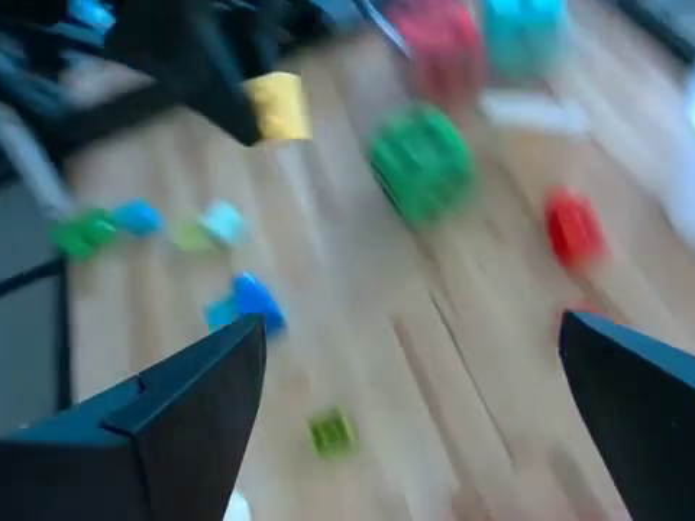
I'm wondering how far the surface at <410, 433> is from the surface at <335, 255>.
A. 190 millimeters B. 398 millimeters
A
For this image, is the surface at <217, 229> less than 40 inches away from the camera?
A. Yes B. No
A
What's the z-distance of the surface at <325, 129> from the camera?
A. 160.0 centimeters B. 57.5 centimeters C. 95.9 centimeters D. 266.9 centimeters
B
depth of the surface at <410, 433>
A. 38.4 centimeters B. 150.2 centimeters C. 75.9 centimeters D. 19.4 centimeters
A
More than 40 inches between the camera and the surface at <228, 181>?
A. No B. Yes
A
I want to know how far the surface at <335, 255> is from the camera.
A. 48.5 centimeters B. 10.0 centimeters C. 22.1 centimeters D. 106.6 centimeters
A
